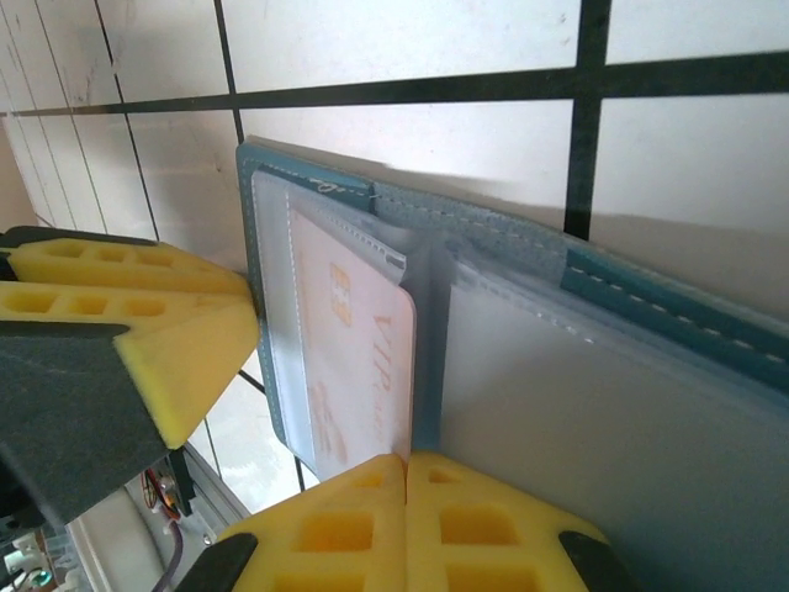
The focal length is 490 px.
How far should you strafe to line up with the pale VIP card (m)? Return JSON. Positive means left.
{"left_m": 0.009}

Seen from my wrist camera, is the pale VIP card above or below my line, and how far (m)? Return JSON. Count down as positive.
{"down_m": -0.025}

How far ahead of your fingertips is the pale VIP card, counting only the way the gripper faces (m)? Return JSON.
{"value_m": 0.018}

